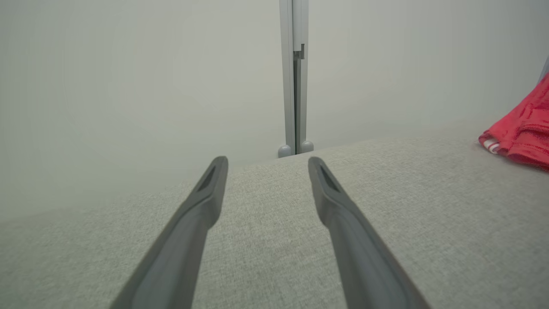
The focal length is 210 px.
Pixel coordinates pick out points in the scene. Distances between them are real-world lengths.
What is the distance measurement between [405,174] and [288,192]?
13.0cm

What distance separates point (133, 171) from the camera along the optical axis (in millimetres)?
506

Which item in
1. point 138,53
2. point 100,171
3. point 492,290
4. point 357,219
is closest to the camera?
point 357,219

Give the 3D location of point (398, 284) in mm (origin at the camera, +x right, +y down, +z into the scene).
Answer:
(31, 34, 51)

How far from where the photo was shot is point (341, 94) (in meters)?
0.586

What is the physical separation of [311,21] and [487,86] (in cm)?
76.5

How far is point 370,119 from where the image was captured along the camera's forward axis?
25.70 inches

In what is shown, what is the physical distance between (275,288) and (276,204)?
0.080 metres

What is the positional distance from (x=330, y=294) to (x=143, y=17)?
1.698ft

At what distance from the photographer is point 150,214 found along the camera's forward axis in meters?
0.208

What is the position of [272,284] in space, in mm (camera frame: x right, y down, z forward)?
(-1, 85, 130)

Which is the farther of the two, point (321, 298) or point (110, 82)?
point (110, 82)

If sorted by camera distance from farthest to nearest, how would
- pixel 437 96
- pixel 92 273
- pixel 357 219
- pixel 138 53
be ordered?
pixel 437 96
pixel 138 53
pixel 92 273
pixel 357 219

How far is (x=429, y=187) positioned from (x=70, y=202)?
2.352 feet

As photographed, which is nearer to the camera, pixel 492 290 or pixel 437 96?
pixel 492 290

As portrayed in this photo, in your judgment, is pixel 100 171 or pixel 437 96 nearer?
pixel 100 171

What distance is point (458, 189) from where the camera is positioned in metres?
0.193

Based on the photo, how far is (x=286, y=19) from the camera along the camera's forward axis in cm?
47.0

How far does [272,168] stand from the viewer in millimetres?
273

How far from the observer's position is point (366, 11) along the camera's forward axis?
0.509 m

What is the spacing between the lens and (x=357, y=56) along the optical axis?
0.552 metres

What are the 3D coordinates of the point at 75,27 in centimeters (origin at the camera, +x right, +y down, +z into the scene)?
(-36.8, -22.7, 36.5)
